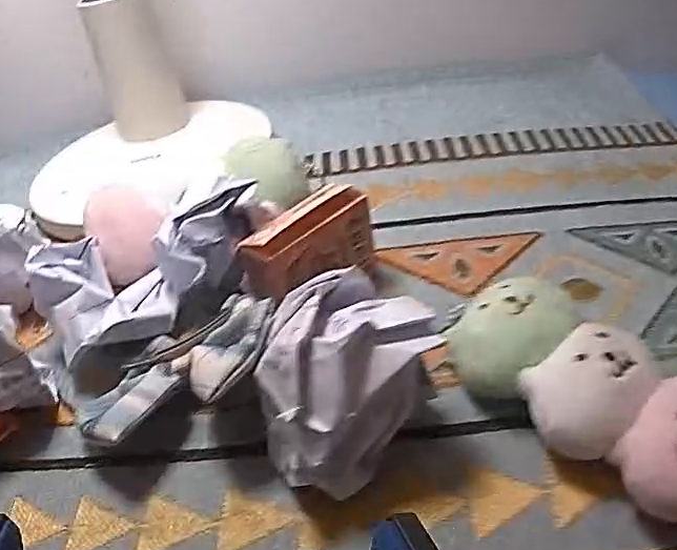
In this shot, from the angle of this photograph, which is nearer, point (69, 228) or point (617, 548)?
point (617, 548)

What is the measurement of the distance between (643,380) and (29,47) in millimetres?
449

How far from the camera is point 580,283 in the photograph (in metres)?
0.267

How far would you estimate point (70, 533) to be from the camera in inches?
7.49

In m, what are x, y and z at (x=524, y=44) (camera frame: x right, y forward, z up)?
(0.142, 0.445, 0.169)

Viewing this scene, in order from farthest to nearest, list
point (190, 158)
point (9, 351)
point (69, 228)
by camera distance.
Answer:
point (190, 158)
point (69, 228)
point (9, 351)

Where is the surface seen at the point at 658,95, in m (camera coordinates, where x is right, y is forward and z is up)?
(0.235, 0.415, 0.132)

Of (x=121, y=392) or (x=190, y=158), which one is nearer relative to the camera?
(x=121, y=392)

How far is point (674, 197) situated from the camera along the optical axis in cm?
31.4

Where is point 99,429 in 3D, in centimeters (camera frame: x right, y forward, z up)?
(-7.8, 19.8, -5.1)

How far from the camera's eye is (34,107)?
0.452 m

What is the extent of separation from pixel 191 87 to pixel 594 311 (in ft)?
1.072

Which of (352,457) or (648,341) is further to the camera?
(648,341)

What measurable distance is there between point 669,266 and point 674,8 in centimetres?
27.7

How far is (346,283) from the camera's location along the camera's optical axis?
205mm

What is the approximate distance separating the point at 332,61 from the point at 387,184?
149mm

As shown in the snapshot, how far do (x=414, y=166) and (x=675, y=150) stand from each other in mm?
165

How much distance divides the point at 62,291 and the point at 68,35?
10.67 inches

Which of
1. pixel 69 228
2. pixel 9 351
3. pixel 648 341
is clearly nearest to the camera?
pixel 9 351

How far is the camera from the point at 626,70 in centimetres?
44.9

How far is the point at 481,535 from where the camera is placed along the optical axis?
18.0 cm

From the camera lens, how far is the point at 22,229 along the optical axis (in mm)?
277

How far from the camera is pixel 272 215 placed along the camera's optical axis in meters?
0.265
